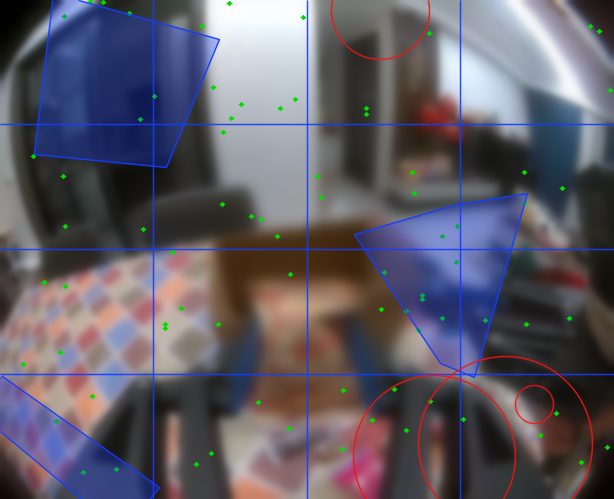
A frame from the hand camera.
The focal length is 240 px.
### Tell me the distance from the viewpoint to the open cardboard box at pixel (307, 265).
Seen from the camera, the open cardboard box at pixel (307, 265) lies at a depth of 14.4 in.

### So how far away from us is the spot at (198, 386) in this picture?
From the lens, the spot at (198, 386) is about 2.5 in away.

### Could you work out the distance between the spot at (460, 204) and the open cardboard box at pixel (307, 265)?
Between the spot at (460, 204) and the open cardboard box at pixel (307, 265), the distance is 113.4 in.

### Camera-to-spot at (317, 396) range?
The range from the camera to the spot at (317, 396) is 4.3 in.

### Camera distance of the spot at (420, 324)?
The picture puts the spot at (420, 324) at a depth of 14.2 in.

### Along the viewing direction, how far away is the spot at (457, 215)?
The distance between the lens and the spot at (457, 215) is 91.7 in.

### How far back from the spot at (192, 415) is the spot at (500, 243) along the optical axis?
The spot at (500, 243) is farther from the camera than the spot at (192, 415) by 55.4 in.

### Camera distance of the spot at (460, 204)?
The picture puts the spot at (460, 204) at a depth of 94.0 in.

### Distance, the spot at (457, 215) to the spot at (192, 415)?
In the real scene, the spot at (457, 215) and the spot at (192, 415) are separated by 117.7 in, point to point.

